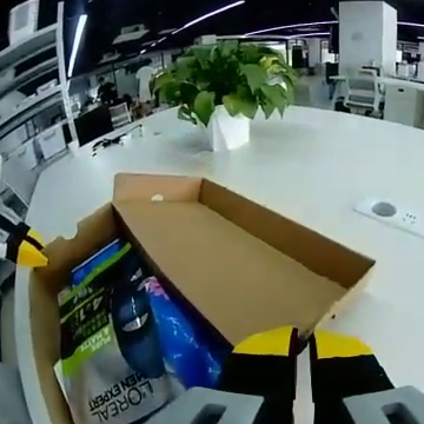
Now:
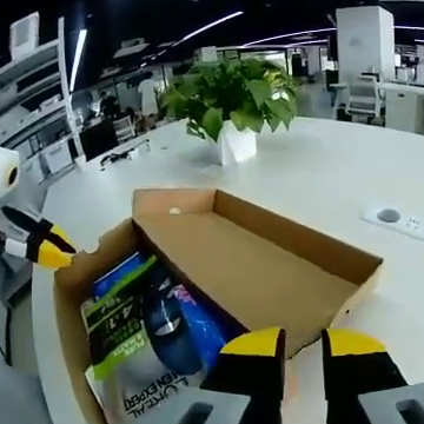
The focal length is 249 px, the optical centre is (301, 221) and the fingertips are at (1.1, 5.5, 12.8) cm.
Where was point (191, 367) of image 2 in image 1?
[156, 370]
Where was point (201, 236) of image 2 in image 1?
[183, 226]
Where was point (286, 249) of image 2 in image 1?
[272, 245]
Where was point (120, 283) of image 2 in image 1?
[95, 271]
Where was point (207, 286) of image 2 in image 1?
[181, 279]
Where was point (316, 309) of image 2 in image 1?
[300, 311]
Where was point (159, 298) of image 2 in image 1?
[130, 290]
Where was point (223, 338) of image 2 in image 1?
[195, 338]
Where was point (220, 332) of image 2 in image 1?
[193, 331]
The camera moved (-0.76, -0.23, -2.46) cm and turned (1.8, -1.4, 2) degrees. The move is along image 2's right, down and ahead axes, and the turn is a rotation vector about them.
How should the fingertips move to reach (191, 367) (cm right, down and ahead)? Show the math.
In image 1: (156, 370)
Lens distortion: too large to triangulate
Depth by eye ≈ 13.8 cm
Right of the camera ≈ -7.6 cm
Down from the camera ≈ 10.2 cm
Offset = (right, down, depth) - fingertips = (-7.6, 10.2, 13.8) - (1.1, 5.5, 12.8) = (-8.7, 4.7, 1.0) cm
Would closing now pinch that exact spot? no
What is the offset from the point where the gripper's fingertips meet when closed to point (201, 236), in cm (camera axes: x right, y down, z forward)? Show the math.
In image 1: (183, 226)
Lens distortion: too large to triangulate
Depth by eye ≈ 30.6 cm
Right of the camera ≈ -13.0 cm
Down from the camera ≈ 2.0 cm
Offset = (right, down, depth) - fingertips = (-13.0, 2.0, 30.6) - (1.1, 5.5, 12.8) = (-14.1, -3.5, 17.8) cm
Would closing now pinch that exact spot? no
